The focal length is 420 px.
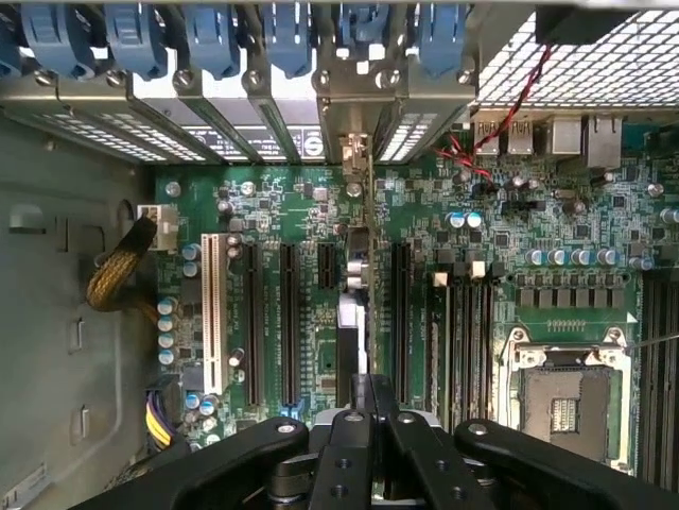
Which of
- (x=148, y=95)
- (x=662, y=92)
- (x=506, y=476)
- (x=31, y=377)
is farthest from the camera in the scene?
(x=662, y=92)

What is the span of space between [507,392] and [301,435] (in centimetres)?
15.8

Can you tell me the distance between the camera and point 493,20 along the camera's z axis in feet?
0.353

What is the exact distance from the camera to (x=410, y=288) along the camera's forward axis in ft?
0.751

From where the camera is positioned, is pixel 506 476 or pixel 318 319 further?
pixel 318 319

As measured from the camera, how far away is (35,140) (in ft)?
0.490

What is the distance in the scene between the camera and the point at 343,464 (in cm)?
8.5

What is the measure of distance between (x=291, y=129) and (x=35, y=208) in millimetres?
98

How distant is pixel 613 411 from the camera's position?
237mm

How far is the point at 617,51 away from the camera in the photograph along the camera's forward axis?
0.133 metres

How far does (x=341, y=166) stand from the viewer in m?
0.231

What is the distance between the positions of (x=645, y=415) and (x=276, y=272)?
8.89 inches

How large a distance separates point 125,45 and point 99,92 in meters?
0.021

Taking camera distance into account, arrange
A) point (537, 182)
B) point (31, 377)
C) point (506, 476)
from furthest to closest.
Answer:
point (537, 182) → point (31, 377) → point (506, 476)

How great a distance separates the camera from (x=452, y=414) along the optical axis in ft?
0.771

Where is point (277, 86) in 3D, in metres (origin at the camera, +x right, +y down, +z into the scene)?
(-0.018, -0.051, 0.123)

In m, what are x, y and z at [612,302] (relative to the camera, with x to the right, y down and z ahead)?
(0.151, 0.023, 0.228)

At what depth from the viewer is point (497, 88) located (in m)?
0.167

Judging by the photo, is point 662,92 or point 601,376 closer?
point 662,92

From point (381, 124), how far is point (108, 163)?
5.27 inches

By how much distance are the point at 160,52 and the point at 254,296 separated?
0.459 ft

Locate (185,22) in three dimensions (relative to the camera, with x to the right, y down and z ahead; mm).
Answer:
(-40, -62, 108)

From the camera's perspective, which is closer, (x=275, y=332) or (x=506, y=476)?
(x=506, y=476)
